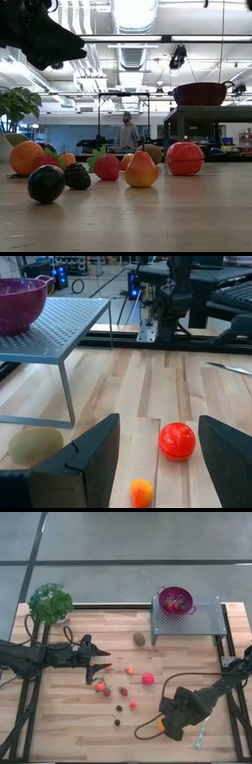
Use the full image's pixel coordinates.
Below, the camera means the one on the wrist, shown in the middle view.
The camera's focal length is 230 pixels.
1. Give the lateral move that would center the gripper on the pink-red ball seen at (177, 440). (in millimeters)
right by 42 millimeters
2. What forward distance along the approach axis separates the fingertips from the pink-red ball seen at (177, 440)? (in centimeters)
17.3 centimeters
